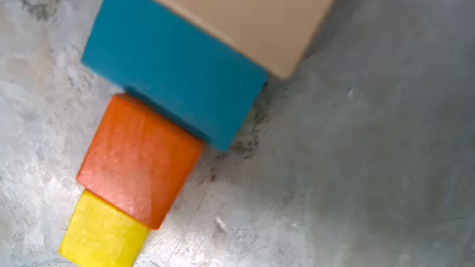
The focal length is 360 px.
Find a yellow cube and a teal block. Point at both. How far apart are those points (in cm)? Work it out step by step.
Yellow cube: at (105, 236), depth ~ 12.1 cm
Teal block: at (150, 52), depth ~ 10.3 cm
Difference in the image plane ~ 5.5 cm
Depth difference = 12.1 - 10.3 = 1.8 cm
Distance = sqrt(difference in the image plane**2 + depth difference**2) = sqrt(5.5**2 + 1.8**2) = 5.8 cm
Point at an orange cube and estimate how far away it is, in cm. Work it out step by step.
Pixel: (143, 153)
Edges: (111, 204), (162, 117)
Apparent size = sqrt((162 - 111)**2 + (204 - 117)**2) = 101 px
True size ~ 3.1 cm
Distance from the camera = focal length * true size / apparent size = 360 * 3.1 / 101 = 11.0 cm
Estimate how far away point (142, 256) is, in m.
0.145
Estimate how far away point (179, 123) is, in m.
0.109
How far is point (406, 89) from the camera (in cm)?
12.0
